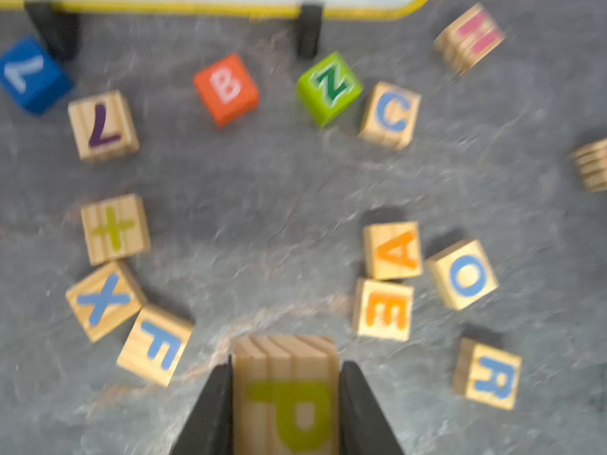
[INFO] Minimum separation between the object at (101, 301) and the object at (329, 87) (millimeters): 143
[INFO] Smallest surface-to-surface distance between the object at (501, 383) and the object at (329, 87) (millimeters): 159
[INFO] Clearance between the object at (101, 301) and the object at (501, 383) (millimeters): 203
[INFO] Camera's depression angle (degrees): 79
